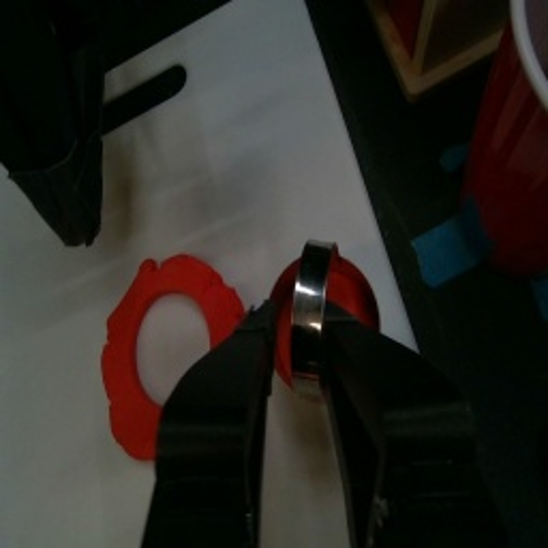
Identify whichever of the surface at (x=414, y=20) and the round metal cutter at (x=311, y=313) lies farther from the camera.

The surface at (x=414, y=20)

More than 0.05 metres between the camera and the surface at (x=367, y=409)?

Yes

